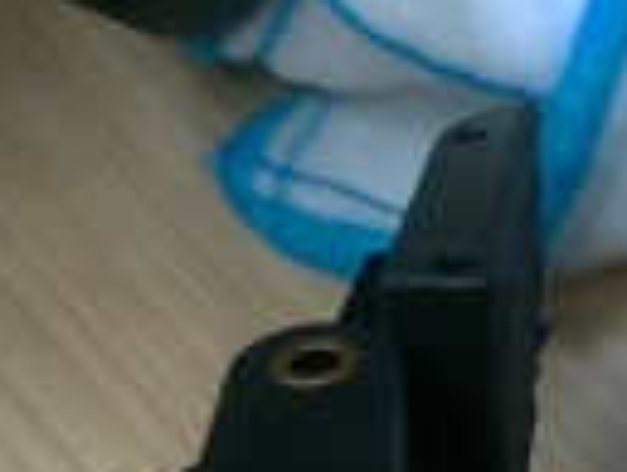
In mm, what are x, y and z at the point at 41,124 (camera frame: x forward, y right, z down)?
(167, -38, -17)

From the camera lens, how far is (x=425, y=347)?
73 mm

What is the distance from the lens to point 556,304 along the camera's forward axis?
0.449 feet

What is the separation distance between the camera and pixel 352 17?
0.136m

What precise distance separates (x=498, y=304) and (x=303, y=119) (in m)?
0.082

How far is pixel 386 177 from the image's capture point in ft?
0.462

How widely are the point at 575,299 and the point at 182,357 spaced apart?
5.1cm

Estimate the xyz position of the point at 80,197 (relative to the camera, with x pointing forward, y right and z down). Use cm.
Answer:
(16.0, -3.1, -0.6)

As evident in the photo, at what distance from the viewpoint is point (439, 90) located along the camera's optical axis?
0.136m

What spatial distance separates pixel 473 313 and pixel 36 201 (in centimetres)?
10.1

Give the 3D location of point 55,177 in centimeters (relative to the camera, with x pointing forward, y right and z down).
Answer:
(16.2, -3.5, -0.9)

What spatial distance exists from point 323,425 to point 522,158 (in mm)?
37

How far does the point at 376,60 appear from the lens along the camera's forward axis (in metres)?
0.136

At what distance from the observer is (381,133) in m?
0.144

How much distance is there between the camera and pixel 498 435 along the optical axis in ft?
0.243

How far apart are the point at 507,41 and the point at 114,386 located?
65 mm

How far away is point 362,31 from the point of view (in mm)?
135

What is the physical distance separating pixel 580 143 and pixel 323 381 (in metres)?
0.064
